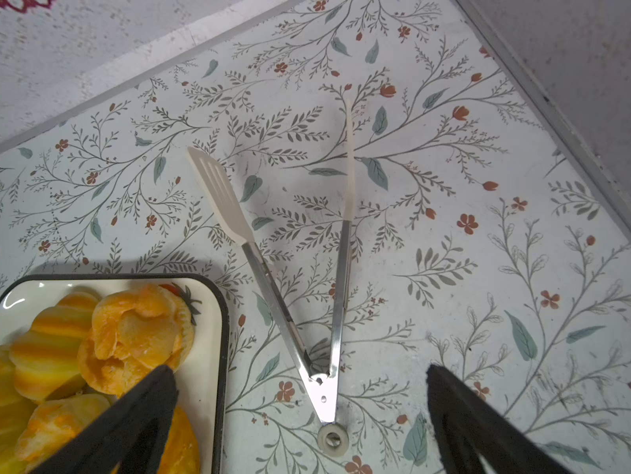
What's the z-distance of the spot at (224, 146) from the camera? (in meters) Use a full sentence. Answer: From where the picture was taken, the spot at (224, 146) is about 0.294 m away.
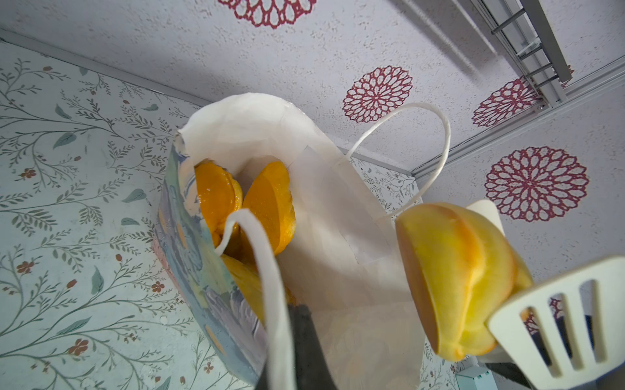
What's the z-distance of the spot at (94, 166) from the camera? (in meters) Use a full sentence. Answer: From where the picture was taken, the spot at (94, 166) is about 0.327 m away.
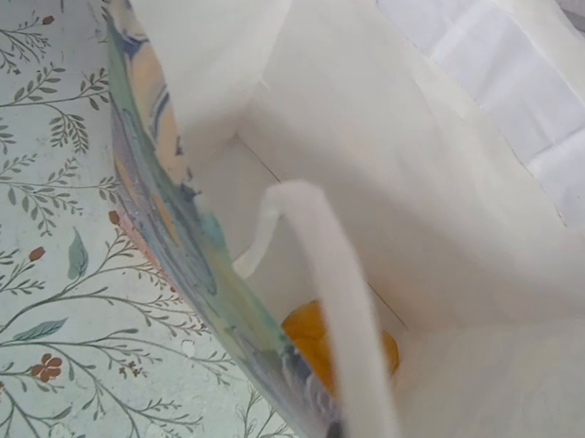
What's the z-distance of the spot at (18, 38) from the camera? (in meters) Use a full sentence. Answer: From where the picture was taken, the spot at (18, 38) is about 0.372 m away.
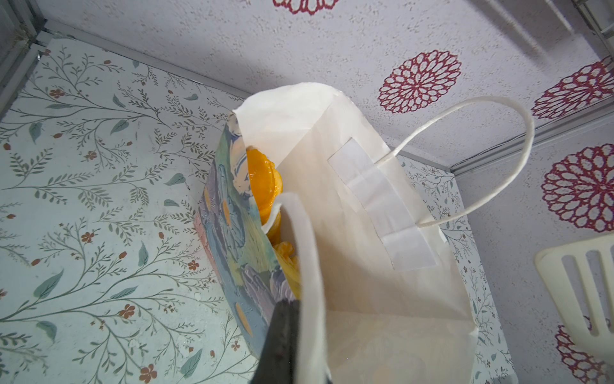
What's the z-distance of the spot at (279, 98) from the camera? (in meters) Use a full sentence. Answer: From where the picture was taken, the spot at (279, 98) is about 0.175 m away.
